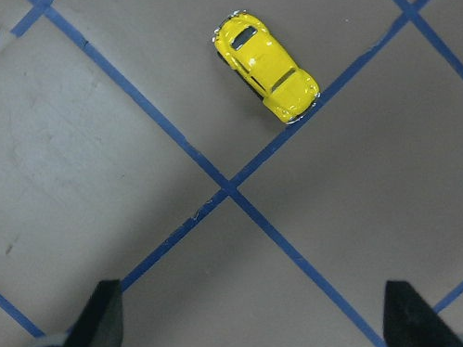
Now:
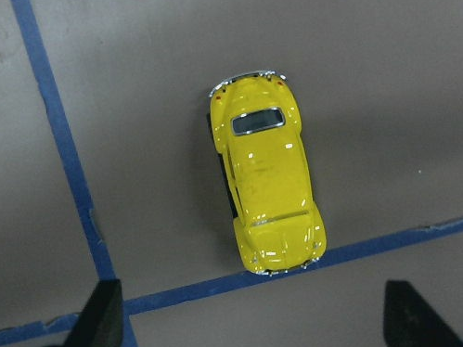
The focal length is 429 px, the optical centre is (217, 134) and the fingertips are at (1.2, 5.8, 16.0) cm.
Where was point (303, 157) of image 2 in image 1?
[278, 44]
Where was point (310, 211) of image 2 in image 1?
[297, 70]
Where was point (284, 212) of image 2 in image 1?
[282, 75]
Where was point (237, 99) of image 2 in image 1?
[227, 34]
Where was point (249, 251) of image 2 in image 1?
[278, 109]
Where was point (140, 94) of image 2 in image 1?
[176, 63]
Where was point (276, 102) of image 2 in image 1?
[247, 23]
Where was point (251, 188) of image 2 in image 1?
[259, 70]
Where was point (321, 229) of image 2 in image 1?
[310, 79]
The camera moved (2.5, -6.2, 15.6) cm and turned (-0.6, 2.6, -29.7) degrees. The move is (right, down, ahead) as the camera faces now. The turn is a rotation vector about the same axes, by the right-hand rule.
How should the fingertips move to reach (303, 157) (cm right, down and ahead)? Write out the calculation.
In image 1: (278, 44)
Lens distortion: small
Corrected for the turn = (278, 44) rotated by (0.6, -2.6, 29.7) degrees = (297, 77)
Disparity in y = 77 − 157 = -80 px
Pixels from centre = 77 − 134 = -57 px
Depth = (focal length × move down − pixels from centre × move ahead) ÷ disparity = (429 × (-6.2) − (-57) × 15.6) ÷ (-80) = (-2659.8 − (-889.2)) ÷ (-80) = -1770.6 ÷ (-80) = 22.1 cm
Right of the camera = (x − centre x) × depth ÷ focal length = (303 − 217) × 22.1 ÷ 429 = 4.4 cm
Down from the camera = (y − centre y) × depth ÷ focal length = (157 − 134) × 22.1 ÷ 429 = 1.2 cm
From the fingertips = (right, down, depth) − fingertips = (4.4, 1.2, 22.1) − (1.2, 5.8, 16.0) = (3.2, -4.6, 6.1) cm
If I closed now, would that point be between the fingertips? no
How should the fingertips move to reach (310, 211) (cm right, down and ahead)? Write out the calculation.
In image 1: (297, 70)
Lens distortion: small
Corrected for the turn = (297, 70) rotated by (0.6, -2.6, 29.7) degrees = (300, 109)
Disparity in y = 109 − 211 = -102 px
Pixels from centre = 109 − 134 = -25 px
Depth = (focal length × move down − pixels from centre × move ahead) ÷ disparity = (429 × (-6.2) − (-25) × 15.6) ÷ (-102) = (-2659.8 − (-390)) ÷ (-102) = -2269.8 ÷ (-102) = 22.3 cm
Right of the camera = (x − centre x) × depth ÷ focal length = (310 − 217) × 22.3 ÷ 429 = 4.8 cm
Down from the camera = (y − centre y) × depth ÷ focal length = (211 − 134) × 22.3 ÷ 429 = 4.0 cm
From the fingertips = (right, down, depth) − fingertips = (4.8, 4.0, 22.3) − (1.2, 5.8, 16.0) = (3.6, -1.8, 6.3) cm
If I closed now, would that point be between the fingertips? no
